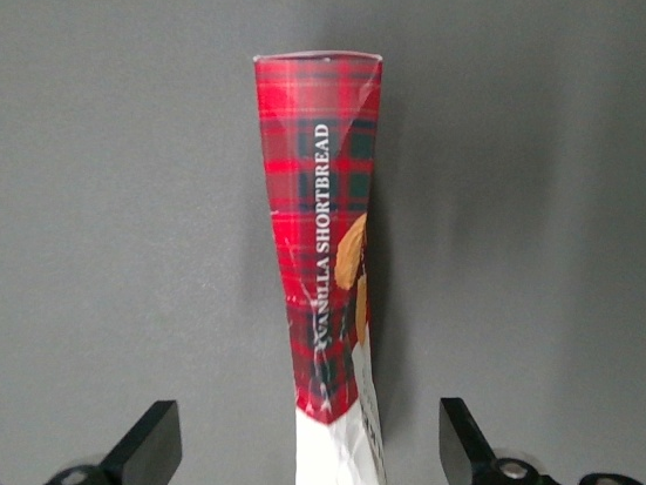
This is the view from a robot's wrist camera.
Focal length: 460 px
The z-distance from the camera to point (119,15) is 0.23 m.
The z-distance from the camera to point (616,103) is 0.25 m.
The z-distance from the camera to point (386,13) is 0.24 m.
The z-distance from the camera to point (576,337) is 0.27 m.
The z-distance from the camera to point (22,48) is 0.24 m.
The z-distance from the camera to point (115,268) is 0.25 m.
